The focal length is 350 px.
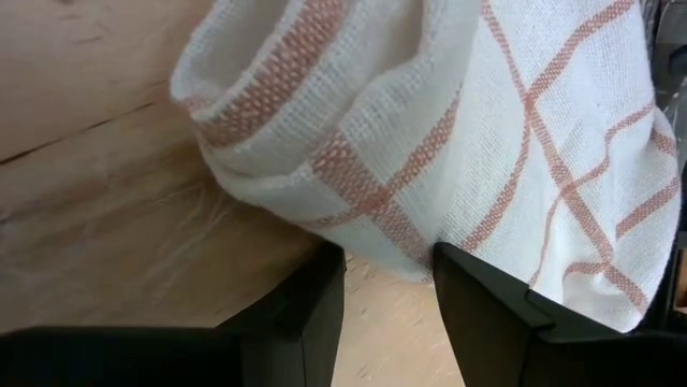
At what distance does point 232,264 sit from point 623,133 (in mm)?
185

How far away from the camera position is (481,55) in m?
0.103

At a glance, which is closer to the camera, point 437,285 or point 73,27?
point 73,27

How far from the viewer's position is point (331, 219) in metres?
0.081

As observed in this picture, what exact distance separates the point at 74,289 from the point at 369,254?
0.211 feet

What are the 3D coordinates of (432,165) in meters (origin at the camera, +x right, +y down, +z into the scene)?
(0.021, -0.008, 0.086)

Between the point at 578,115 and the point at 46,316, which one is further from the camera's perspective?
the point at 578,115

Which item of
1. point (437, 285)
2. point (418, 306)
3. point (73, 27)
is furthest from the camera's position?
point (418, 306)

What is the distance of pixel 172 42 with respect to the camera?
0.216ft

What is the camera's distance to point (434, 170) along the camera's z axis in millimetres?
87

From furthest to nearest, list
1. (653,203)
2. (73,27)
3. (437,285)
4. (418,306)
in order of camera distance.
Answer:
1. (653,203)
2. (418,306)
3. (437,285)
4. (73,27)

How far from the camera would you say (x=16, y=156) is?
0.057 metres

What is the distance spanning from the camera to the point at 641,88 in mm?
160

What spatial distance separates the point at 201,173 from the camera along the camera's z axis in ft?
0.244

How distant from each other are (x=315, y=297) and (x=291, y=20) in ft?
0.171

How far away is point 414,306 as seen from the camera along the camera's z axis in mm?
127

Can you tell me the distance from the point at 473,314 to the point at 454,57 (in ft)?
0.192

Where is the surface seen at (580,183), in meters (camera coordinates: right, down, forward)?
(0.104, -0.006, 0.153)

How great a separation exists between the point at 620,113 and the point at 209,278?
18.7cm

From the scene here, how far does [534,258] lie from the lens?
13.6cm

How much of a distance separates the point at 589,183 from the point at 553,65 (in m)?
0.059

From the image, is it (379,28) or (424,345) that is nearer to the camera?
(379,28)

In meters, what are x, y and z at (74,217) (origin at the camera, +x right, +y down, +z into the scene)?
(-0.050, 0.004, 0.063)
